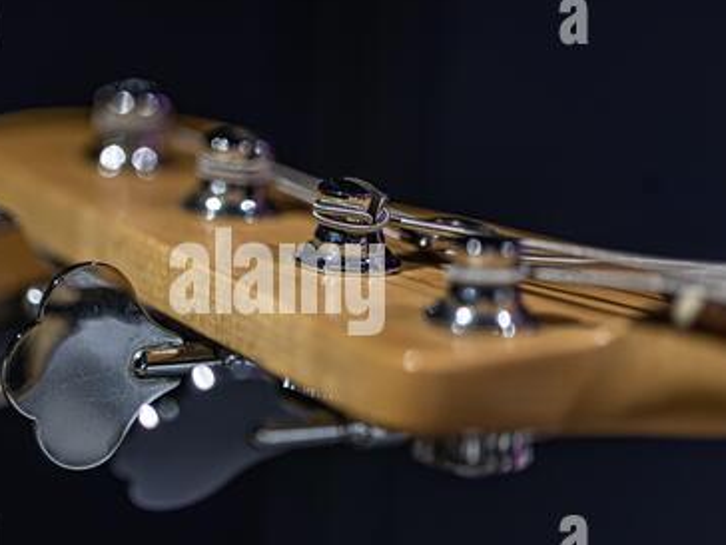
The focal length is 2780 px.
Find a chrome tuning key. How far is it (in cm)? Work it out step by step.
Location: (224, 434)
Edge pixels: (112, 462), (399, 436)
Span in pixels = √((399 − 112)² + (462 − 436)²) = 288 px
Physical span ≈ 5.9 cm
Depth = focal length × physical span ÷ span in pixels = 2780 × 5.9 ÷ 288 = 57.0 cm
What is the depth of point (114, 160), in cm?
54.4
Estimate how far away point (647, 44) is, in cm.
55.0
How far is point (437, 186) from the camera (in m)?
0.60
